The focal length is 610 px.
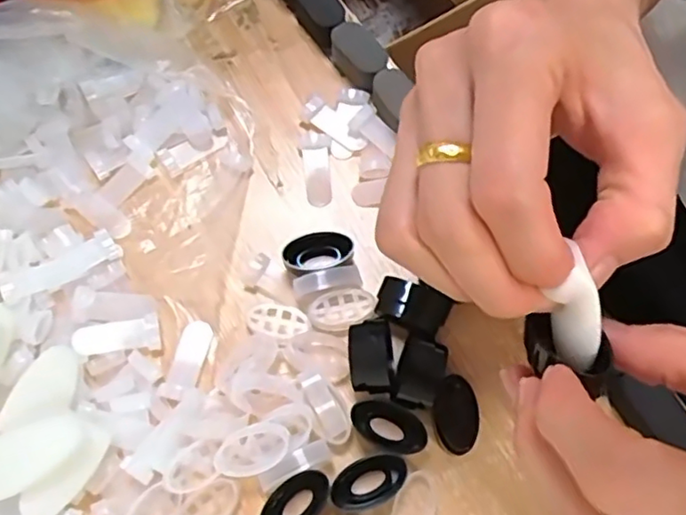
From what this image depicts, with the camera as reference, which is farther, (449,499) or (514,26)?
(449,499)

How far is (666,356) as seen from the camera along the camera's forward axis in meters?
0.174

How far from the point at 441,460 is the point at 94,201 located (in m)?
0.217

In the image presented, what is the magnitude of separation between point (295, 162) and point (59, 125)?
0.128 meters

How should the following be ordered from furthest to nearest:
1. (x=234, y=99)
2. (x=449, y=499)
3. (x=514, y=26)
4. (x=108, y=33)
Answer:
(x=234, y=99), (x=108, y=33), (x=449, y=499), (x=514, y=26)

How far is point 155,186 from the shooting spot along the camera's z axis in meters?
0.323

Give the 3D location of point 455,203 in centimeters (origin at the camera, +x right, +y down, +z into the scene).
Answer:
(3.1, -1.5, 16.5)

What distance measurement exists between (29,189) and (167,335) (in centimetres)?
10.7

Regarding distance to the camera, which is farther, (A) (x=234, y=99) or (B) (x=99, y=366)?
(A) (x=234, y=99)

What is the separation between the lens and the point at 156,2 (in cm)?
34.6

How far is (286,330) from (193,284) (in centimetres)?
5.3

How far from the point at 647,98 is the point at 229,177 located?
0.210 metres

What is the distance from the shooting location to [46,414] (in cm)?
26.4

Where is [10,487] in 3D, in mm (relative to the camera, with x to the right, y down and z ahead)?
(-136, 94, 249)

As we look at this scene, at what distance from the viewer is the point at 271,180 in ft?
1.063

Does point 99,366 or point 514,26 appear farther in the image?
point 99,366

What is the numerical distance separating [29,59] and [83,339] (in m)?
0.137

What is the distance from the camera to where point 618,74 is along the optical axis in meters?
0.177

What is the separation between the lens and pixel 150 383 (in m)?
0.282

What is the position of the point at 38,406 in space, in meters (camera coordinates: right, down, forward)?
(-0.133, 0.065, 0.265)

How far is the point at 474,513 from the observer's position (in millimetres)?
266

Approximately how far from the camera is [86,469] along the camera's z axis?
0.260m

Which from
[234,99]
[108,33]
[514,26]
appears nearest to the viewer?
[514,26]
